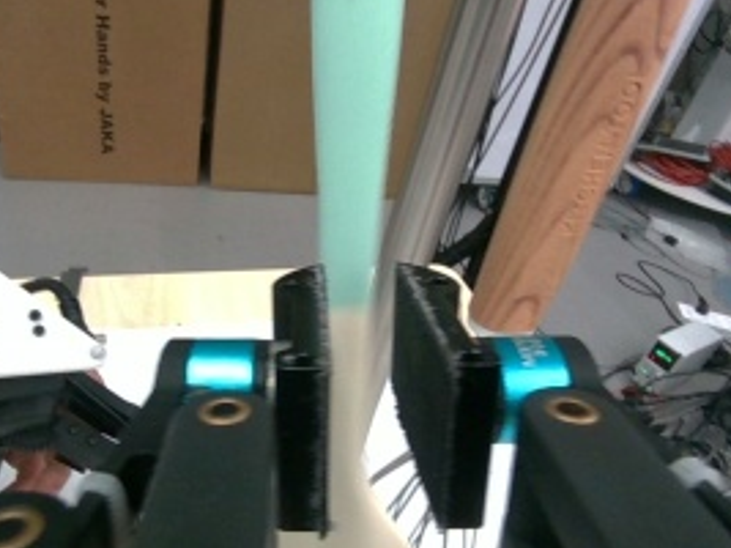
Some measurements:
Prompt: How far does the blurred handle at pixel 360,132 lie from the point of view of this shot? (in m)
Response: Roughly 0.097 m

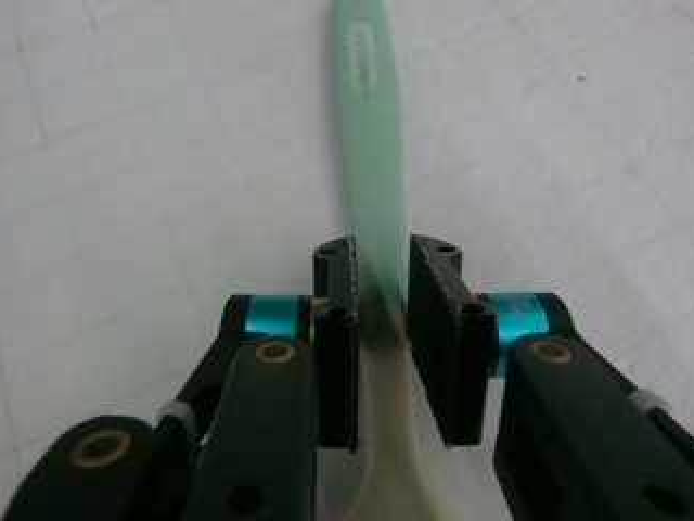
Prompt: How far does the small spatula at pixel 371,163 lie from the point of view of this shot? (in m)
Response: Roughly 0.127 m

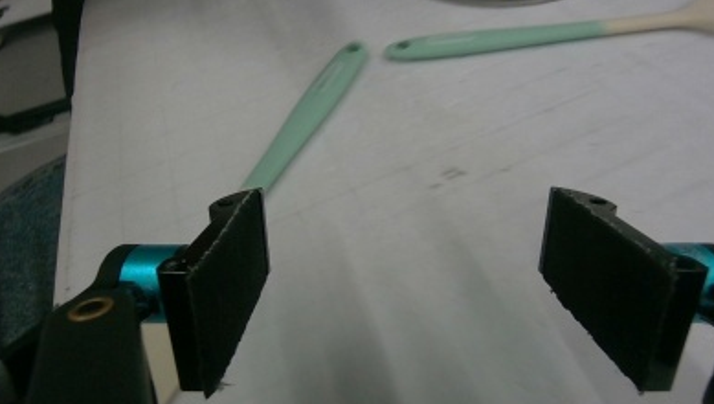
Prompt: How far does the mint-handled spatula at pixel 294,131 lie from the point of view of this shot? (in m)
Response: Roughly 0.185 m

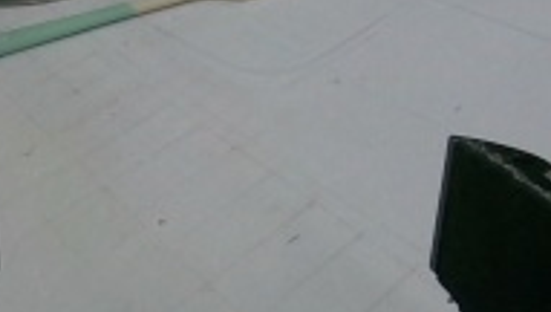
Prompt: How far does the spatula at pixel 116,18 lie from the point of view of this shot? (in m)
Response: Roughly 0.308 m

